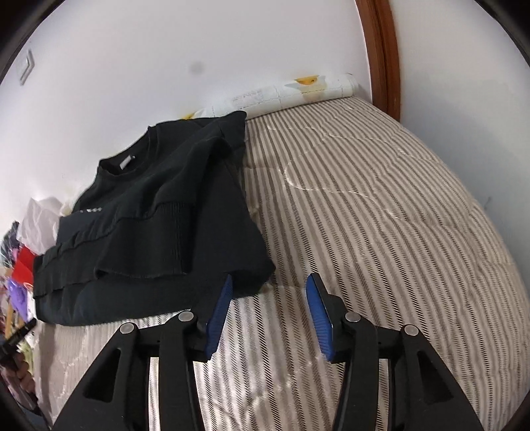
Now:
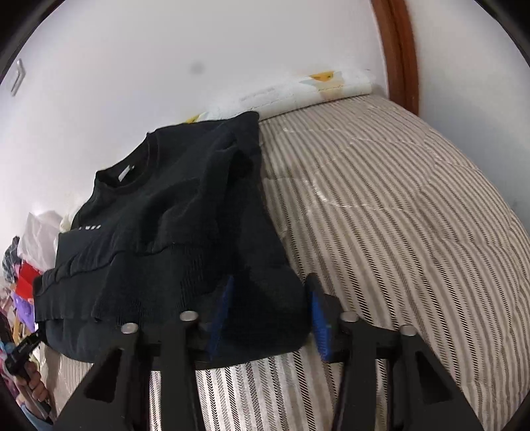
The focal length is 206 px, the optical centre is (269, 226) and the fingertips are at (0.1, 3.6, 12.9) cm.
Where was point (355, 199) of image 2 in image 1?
[317, 184]
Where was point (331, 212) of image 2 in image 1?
[295, 194]
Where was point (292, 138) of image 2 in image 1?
[273, 135]
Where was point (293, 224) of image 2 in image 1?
[263, 203]
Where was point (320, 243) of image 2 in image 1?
[283, 218]
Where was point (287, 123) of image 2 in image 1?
[271, 122]
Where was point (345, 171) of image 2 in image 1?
[313, 162]
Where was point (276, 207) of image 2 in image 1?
[252, 190]
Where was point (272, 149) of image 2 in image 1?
[255, 144]
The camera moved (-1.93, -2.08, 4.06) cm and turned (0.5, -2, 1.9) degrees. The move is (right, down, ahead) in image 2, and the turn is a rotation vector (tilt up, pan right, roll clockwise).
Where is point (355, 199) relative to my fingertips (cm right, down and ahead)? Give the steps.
Match in image 1: (317, 184)
Lens distortion: too large to triangulate
Depth by eye ≈ 17.0 cm
Right of the camera ≈ 7.7 cm
Down from the camera ≈ -2.3 cm
From the fingertips = (right, down, depth) − fingertips = (7.7, -2.3, 17.0) − (0.1, 3.6, 12.9) = (7.6, -5.9, 4.1) cm
Would closing now pinch that exact spot? no
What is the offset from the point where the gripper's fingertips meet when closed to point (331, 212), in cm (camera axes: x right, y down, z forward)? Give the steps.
Match in image 1: (295, 194)
Lens distortion: small
Corrected for the turn = (295, 194) rotated by (-0.5, 2, -1.9) degrees = (301, 195)
Shift in x = 301 − 331 = -30 px
Pixels from centre = 301 − 269 = 32 px
Depth = (focal length × move right − pixels from centre × move ahead) / shift = (206 × (-1.93) − 32 × 4.06) / (-30) = (-397.58 − 129.92) / (-30) = -527.5 / (-30) = 17.6 cm
Right of the camera ≈ 5.5 cm
Down from the camera ≈ -1.2 cm
From the fingertips = (right, down, depth) − fingertips = (5.5, -1.2, 17.6) − (0.1, 3.6, 12.9) = (5.4, -4.8, 4.7) cm
Would closing now pinch that exact spot? no
